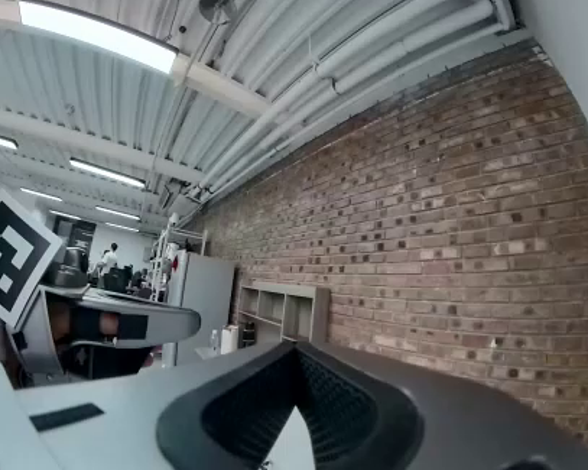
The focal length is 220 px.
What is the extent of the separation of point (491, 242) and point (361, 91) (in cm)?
111.5

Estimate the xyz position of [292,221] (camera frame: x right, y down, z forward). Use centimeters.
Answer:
(-1.1, -10.0, 168.5)

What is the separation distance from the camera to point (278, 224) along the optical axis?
1834 millimetres

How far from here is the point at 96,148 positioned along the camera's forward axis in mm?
2234

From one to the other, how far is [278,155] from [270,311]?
1.443 metres

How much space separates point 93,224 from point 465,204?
576.2 centimetres

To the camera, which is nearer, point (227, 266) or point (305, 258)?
point (305, 258)

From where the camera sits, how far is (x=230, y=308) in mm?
2109

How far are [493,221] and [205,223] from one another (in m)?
3.626

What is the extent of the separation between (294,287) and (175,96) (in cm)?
195.4

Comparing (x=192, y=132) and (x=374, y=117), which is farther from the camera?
(x=192, y=132)

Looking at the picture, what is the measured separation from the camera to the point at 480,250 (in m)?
0.710

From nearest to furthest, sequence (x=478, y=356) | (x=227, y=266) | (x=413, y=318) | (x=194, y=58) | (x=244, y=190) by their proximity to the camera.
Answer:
(x=478, y=356), (x=413, y=318), (x=194, y=58), (x=227, y=266), (x=244, y=190)

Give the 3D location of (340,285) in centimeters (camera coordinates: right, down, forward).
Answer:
(26.2, 28.7, 121.1)

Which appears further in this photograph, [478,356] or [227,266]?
[227,266]

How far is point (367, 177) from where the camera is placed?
1230 mm

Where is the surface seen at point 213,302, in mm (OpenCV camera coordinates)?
(-758, 636, 1937)

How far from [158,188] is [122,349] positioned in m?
4.363

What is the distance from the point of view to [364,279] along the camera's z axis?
3.599 feet

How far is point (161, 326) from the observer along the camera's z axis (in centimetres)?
15.8

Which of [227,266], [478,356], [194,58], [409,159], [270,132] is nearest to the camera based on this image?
[478,356]

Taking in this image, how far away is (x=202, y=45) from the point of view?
109.7cm

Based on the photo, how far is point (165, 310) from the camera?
0.165 m
